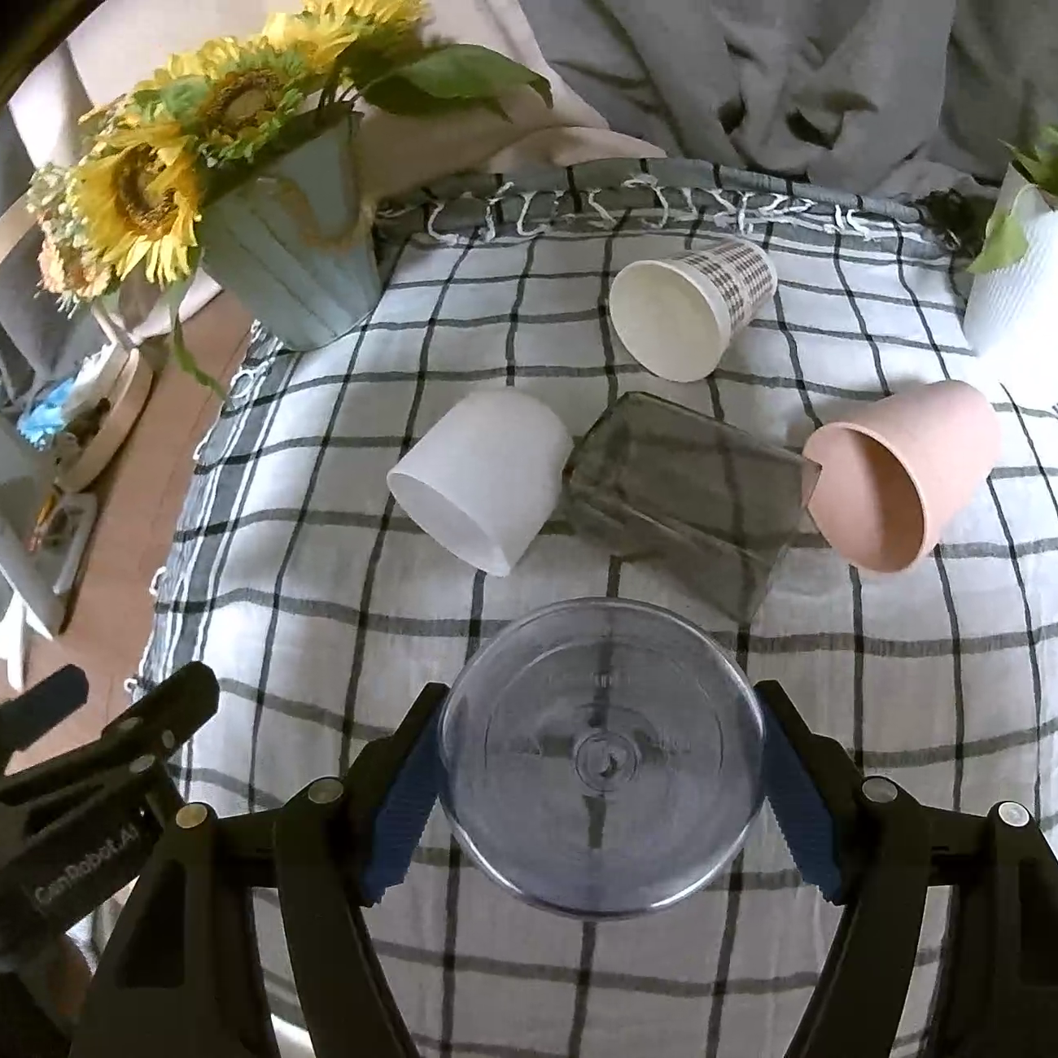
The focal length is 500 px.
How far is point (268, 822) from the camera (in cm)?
6.5
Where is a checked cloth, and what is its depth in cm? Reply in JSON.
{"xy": [1011, 666], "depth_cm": 19.3}
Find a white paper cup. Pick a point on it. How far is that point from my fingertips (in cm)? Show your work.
Where the fingertips would meet: at (604, 697), depth: about 12.9 cm
White paper cup: at (478, 483), depth: about 18.3 cm
Forward = object depth - fingertip depth = 18.3 - 12.9 = 5.4 cm
Right of the fingertips: about -4.7 cm
Down from the fingertips: about -6.5 cm
Distance = sqrt(forward^2 + right^2 + down^2) = sqrt(5.4^2 + (-4.7)^2 + (-6.5)^2) = 9.7 cm
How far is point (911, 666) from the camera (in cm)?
20.1
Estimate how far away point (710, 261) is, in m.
0.23
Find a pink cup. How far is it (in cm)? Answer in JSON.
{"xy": [911, 456], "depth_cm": 16.4}
